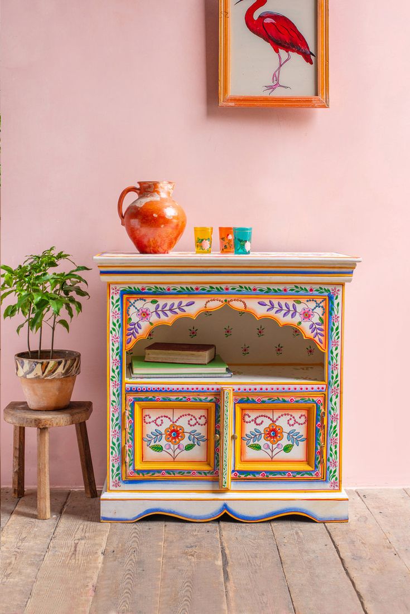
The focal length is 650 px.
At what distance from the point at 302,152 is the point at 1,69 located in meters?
1.27

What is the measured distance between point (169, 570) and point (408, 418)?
129cm

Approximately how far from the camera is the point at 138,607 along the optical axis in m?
1.80

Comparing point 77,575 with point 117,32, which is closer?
point 77,575

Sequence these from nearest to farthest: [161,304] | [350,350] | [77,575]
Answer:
[77,575] < [161,304] < [350,350]

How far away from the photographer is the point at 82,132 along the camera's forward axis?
8.63 feet

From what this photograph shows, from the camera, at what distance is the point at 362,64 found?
2648mm

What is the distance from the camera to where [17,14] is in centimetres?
259

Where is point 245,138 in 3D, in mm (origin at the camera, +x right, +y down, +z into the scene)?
(166, -696, 2662)

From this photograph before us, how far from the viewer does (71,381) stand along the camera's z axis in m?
2.46

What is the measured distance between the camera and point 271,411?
2371mm

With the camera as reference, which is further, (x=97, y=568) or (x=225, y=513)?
(x=225, y=513)

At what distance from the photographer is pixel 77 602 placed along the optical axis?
181 centimetres

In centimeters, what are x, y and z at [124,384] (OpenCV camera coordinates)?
(-29, 28, 234)

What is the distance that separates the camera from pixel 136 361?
8.14ft

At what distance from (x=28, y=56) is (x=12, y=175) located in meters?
0.48

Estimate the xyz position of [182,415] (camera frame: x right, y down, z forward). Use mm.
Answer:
(-82, 398, 2367)

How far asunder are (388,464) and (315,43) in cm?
179

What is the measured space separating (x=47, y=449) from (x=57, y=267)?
0.75m

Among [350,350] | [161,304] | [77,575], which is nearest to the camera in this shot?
[77,575]

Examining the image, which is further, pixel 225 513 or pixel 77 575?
pixel 225 513

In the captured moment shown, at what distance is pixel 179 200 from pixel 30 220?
0.62 m

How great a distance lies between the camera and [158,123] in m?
2.64
